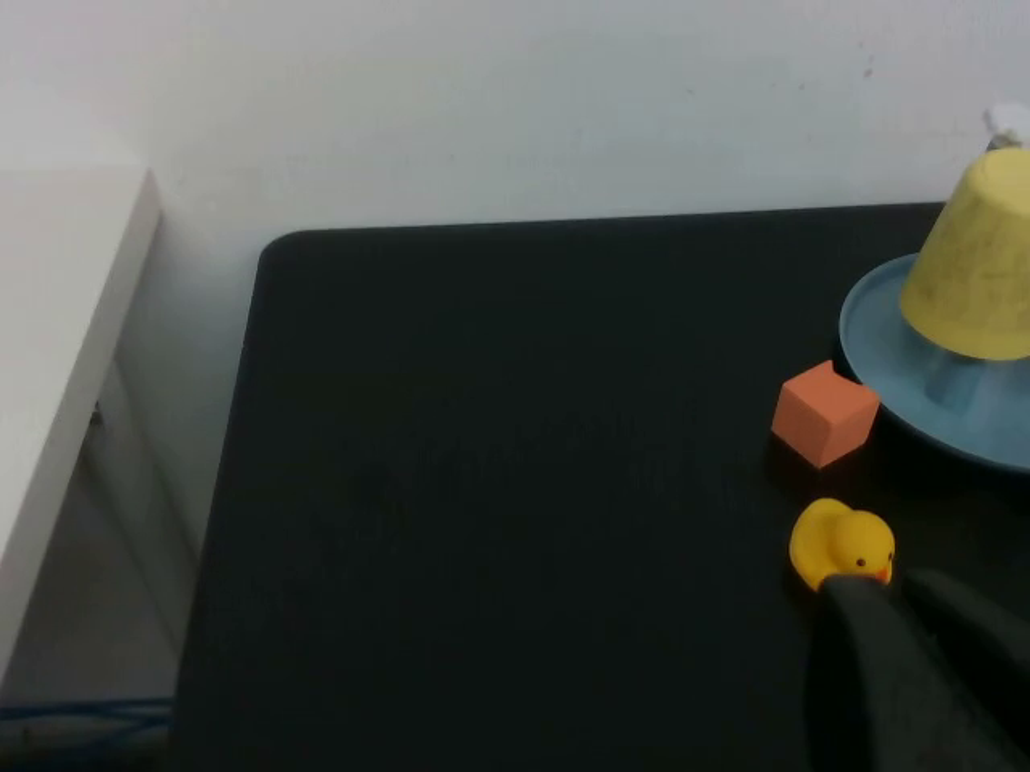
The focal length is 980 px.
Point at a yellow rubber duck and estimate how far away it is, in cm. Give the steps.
Pixel: (834, 539)
Edge pixels: (791, 544), (894, 544)
Apparent span = 894 - 791 = 103 px
Physical span ~ 5.0 cm
Distance from the camera = focal length * physical span / apparent span = 980 * 5.0 / 103 = 47.6 cm
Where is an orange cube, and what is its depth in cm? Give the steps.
Pixel: (824, 417)
Edge pixels: (786, 381), (862, 443)
Apparent span = sqrt((862 - 786)**2 + (443 - 381)**2) = 98 px
Physical span ~ 5.7 cm
Distance from the camera = focal length * physical span / apparent span = 980 * 5.7 / 98 = 57.0 cm
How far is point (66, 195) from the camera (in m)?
0.664
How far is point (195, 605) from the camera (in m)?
0.482
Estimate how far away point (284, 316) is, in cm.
65.3
